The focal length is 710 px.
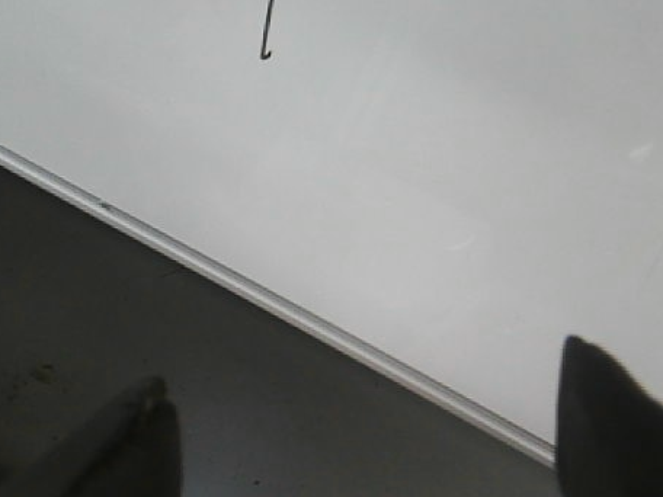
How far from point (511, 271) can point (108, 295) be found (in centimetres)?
89.6

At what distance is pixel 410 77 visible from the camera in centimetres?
38.9

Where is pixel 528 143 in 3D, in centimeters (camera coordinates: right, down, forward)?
(10.5, -5.6, 37.5)

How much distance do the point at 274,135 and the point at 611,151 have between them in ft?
0.662

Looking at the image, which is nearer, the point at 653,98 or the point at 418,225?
the point at 653,98

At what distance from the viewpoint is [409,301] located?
1.497 ft

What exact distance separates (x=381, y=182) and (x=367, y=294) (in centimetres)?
8.2

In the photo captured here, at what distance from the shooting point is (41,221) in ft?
4.005

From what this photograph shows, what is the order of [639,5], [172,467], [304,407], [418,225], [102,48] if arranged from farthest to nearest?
[304,407]
[102,48]
[418,225]
[639,5]
[172,467]

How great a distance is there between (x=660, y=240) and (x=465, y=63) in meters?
0.138

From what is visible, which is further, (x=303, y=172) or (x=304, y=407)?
(x=304, y=407)

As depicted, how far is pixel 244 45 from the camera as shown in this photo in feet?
1.402

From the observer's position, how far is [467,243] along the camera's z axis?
0.419 m

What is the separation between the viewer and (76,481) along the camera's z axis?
0.275 ft

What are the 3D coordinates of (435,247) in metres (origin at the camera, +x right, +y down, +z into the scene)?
(0.063, 0.000, 0.430)

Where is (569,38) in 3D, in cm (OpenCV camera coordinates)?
(11.6, -10.3, 34.1)

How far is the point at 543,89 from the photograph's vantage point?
1.175 feet

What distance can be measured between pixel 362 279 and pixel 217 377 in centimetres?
71.3

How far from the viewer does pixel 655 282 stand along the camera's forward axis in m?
0.378

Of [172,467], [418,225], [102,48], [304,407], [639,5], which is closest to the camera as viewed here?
[172,467]

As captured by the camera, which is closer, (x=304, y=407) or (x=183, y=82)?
(x=183, y=82)

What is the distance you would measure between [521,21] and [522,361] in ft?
0.673

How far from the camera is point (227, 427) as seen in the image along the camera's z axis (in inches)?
43.11
